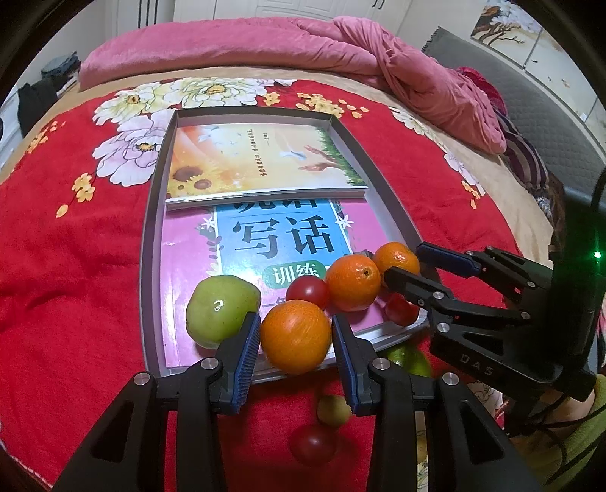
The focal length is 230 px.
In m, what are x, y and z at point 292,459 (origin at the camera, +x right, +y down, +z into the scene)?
(-0.004, 0.136, 0.116)

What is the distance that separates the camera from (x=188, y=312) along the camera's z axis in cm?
11.7

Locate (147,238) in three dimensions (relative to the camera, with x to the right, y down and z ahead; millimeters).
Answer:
(-107, -15, 141)

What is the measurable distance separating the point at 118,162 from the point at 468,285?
17.02 inches

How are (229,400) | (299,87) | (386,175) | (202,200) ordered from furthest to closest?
(299,87) → (386,175) → (202,200) → (229,400)

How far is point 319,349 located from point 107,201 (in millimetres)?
224

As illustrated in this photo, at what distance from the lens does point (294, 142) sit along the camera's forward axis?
266 mm

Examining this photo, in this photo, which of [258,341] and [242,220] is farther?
[242,220]

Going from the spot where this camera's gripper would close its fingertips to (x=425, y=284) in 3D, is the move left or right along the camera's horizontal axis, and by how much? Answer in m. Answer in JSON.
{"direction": "right", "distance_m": 0.084}

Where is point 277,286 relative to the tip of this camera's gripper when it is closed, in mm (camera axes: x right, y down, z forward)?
(-15, -14, 43)

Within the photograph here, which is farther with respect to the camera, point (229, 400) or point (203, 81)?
point (203, 81)

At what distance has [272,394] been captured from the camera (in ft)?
0.45

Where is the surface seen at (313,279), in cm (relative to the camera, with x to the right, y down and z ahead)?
(1.0, 1.3, 15.7)

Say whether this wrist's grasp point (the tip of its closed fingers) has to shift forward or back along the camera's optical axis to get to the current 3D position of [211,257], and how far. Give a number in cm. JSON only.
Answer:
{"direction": "forward", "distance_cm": 4.2}

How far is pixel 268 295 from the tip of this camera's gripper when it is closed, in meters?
0.04

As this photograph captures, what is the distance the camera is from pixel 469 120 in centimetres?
48.0

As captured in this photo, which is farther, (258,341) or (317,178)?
(317,178)

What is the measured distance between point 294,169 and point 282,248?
3.82 inches

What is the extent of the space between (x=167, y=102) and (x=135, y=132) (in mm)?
91

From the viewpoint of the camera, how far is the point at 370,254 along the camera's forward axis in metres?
0.21

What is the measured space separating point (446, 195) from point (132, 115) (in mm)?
493

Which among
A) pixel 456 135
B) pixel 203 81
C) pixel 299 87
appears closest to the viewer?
pixel 203 81

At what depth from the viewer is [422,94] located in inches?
18.29

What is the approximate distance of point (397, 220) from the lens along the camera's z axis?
0.22 meters

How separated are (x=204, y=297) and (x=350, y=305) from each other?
96 mm

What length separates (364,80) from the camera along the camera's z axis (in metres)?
0.57

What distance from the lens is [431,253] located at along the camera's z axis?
17.2cm
